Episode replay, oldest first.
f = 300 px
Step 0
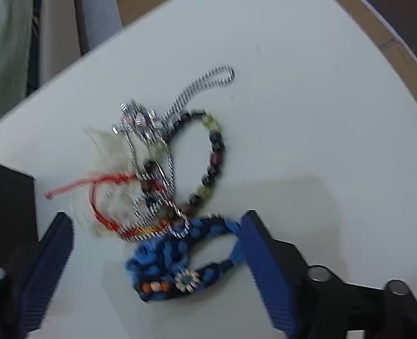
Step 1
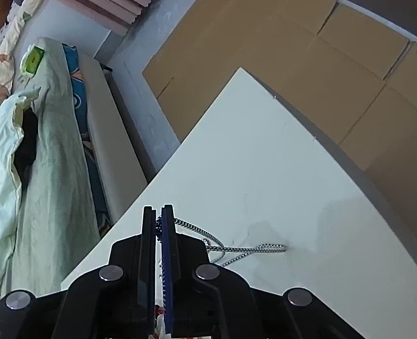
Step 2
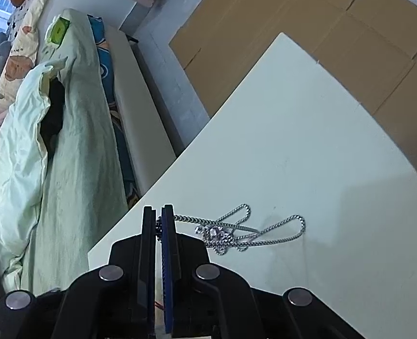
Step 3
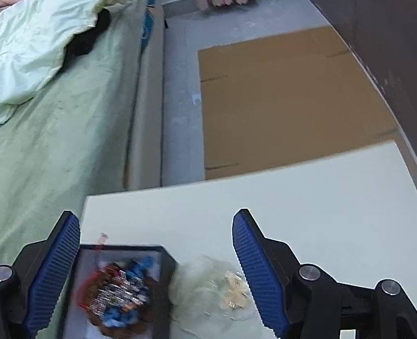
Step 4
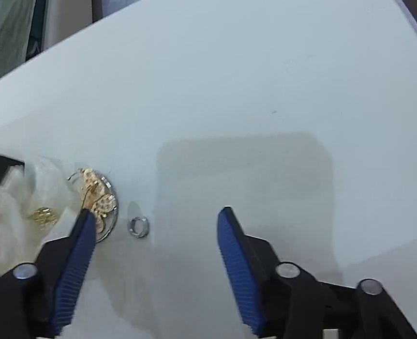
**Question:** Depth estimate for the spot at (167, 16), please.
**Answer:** 19.6 centimeters

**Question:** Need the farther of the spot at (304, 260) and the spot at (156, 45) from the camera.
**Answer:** The spot at (156, 45)

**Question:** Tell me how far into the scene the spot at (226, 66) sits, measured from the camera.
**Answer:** 17.6 centimeters

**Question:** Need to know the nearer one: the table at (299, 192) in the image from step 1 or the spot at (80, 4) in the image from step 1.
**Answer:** The table at (299, 192) in the image from step 1

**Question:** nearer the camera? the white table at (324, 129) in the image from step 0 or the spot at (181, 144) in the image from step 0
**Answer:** The white table at (324, 129) in the image from step 0

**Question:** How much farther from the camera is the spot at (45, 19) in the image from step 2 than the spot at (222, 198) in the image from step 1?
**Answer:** 110.3 centimeters

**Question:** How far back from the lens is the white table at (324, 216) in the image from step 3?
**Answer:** 32.7 centimeters

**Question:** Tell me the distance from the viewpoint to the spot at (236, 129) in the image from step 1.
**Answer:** 27.9 centimeters

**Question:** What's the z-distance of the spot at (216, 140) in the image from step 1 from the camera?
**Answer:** 29.4 centimeters

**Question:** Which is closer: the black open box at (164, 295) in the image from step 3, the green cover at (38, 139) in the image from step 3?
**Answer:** The black open box

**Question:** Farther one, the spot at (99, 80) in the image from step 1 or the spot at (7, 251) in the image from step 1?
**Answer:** The spot at (99, 80) in the image from step 1

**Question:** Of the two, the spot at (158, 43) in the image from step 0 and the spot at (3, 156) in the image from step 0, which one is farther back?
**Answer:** The spot at (3, 156) in the image from step 0

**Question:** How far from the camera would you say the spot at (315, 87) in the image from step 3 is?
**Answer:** 106.2 centimeters

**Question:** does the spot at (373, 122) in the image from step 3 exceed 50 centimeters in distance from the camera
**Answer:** Yes

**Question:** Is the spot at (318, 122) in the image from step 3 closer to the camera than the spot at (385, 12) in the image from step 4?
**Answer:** No

